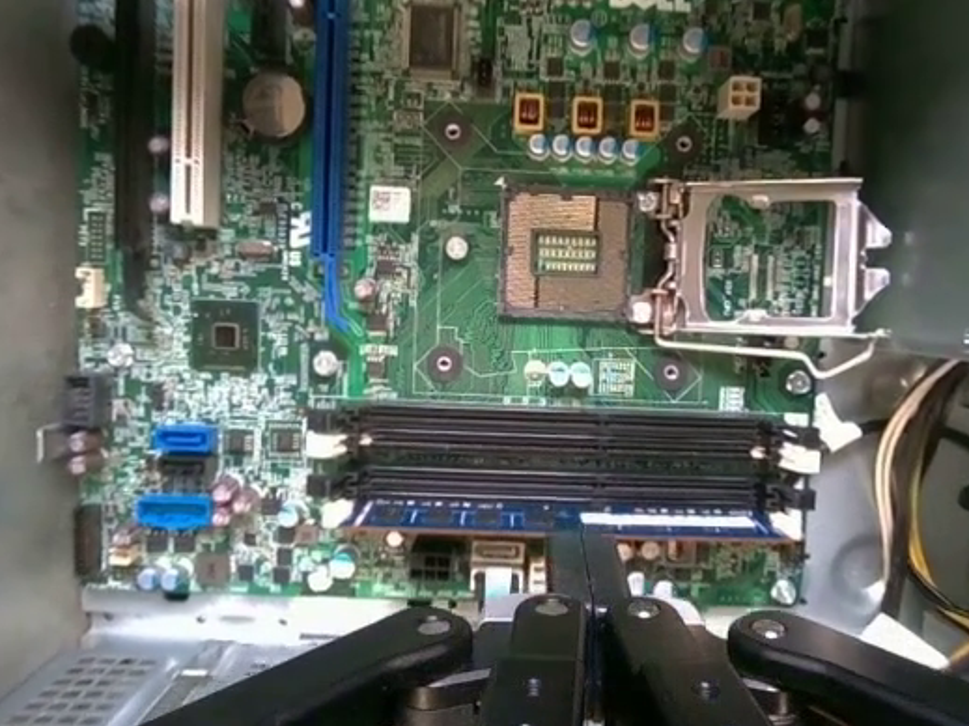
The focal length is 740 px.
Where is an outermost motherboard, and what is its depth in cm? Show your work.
Pixel: (400, 338)
Edges: (78, 243), (838, 254)
Apparent span = sqrt((838 - 78)**2 + (254 - 243)**2) = 760 px
True span ~ 24.2 cm
Depth = focal length * true span / apparent span = 740 * 24.2 / 760 = 23.6 cm
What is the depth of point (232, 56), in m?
0.230
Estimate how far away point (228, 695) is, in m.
0.092
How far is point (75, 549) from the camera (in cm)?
24.0
